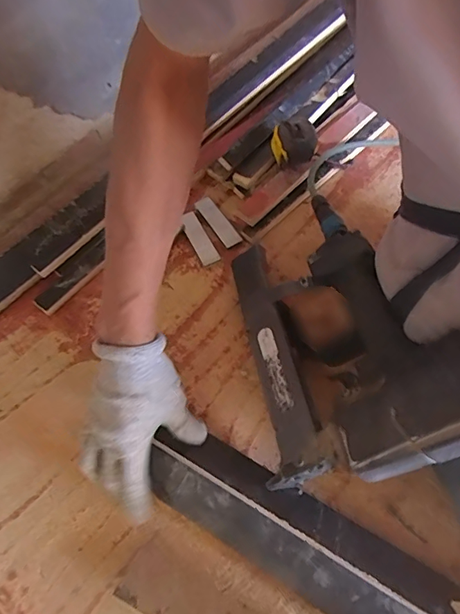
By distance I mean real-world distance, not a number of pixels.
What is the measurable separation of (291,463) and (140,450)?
0.147 meters

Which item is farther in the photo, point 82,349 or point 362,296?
point 82,349

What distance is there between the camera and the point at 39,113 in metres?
0.689

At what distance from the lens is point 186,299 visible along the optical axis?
0.628 m

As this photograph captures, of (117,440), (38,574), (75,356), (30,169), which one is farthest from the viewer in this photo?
(30,169)

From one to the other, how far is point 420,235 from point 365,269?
94mm

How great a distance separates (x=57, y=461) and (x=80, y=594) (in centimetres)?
13.5

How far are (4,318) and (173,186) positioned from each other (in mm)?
353

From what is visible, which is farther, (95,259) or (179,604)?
(95,259)

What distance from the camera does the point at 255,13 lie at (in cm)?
26.5

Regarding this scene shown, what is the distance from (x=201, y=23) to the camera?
0.290 meters

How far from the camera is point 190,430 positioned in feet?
1.586

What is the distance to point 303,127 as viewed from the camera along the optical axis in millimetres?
676

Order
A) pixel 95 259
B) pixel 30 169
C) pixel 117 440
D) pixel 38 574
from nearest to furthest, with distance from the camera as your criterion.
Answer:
pixel 117 440 < pixel 38 574 < pixel 95 259 < pixel 30 169

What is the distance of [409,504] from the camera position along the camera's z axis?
47.5 cm

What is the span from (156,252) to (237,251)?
0.834ft

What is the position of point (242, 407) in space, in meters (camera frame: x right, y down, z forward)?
(0.014, 0.118, 0.546)

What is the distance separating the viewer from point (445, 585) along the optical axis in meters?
0.443

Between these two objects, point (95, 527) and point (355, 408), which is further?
point (95, 527)

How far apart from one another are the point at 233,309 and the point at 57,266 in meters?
0.255

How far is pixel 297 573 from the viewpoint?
433 millimetres

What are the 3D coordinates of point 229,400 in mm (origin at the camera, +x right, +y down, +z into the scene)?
(0, 111, 549)

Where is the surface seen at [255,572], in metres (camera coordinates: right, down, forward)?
(0.026, 0.263, 0.458)
